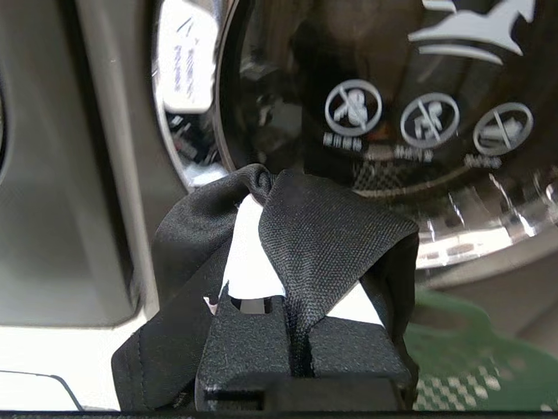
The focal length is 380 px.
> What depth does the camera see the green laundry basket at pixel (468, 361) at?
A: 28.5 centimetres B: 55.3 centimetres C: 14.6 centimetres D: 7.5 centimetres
B
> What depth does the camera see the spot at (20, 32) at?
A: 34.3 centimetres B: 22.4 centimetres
A
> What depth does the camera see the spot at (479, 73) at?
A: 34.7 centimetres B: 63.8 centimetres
A
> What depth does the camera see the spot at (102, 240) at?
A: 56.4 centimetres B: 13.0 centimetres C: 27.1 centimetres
A
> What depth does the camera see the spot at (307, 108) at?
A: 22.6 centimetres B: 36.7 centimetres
B
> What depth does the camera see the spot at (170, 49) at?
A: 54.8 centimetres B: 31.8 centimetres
B
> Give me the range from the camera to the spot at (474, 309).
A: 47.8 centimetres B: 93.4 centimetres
A
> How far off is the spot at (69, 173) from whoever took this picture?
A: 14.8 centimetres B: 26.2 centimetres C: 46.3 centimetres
C
